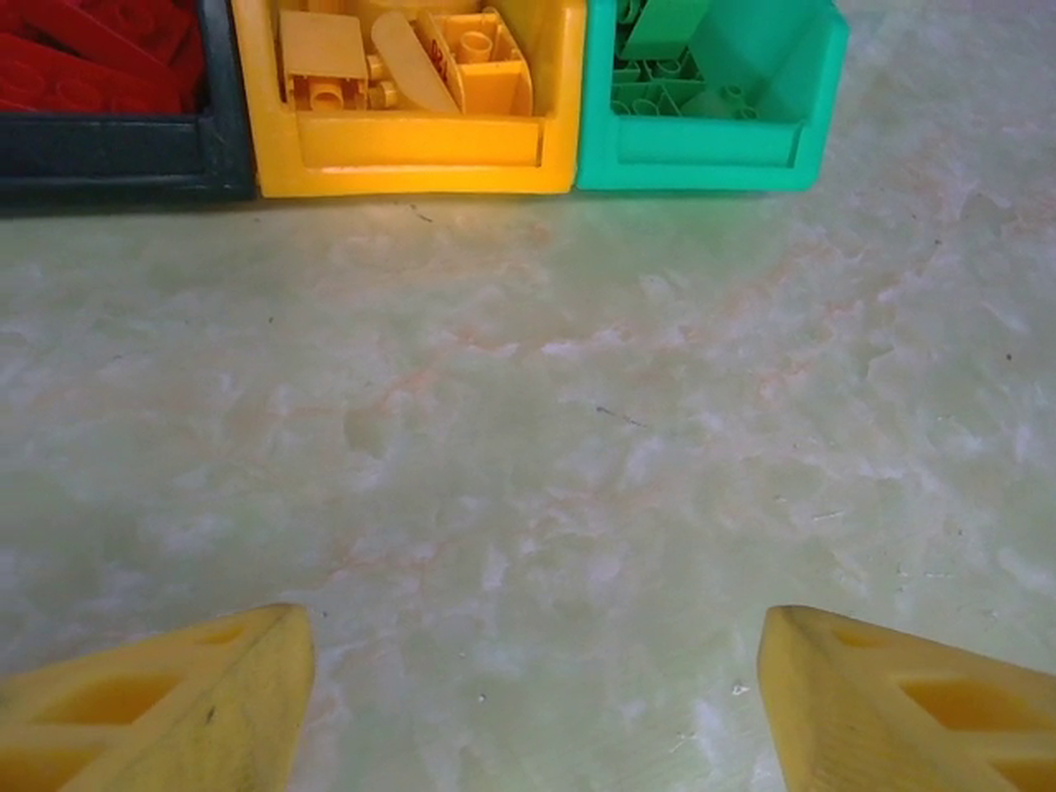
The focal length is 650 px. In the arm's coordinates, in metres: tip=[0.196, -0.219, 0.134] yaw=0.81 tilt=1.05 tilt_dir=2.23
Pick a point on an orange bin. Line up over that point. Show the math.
Orange bin: pixel (350, 114)
Going straight down, the gripper lands at: (440, 682)
Error right in the image ≈ -0.053 m
Error up in the image ≈ 0.179 m
Image right, in the arm's axes = (cos(yaw), sin(yaw)) = (cos(0.81), sin(0.81)) = (0.689, 0.724)
Image up, in the arm's axes = (-sin(yaw), cos(yaw)) = (-0.724, 0.689)
Move = error right * image right + error up * image up = -0.053 * (0.689, 0.724) + 0.179 * (-0.724, 0.689) = (-0.166, 0.085) m
Goal = tip + move = (0.196, -0.219) + (-0.166, 0.085) = (0.030, -0.134) m
Distance to move = sqrt((-0.166)^2 + 0.085^2) = 0.186 m
Lined up before the move (within 0.02 m)? 0.186 >= 0.02, so no
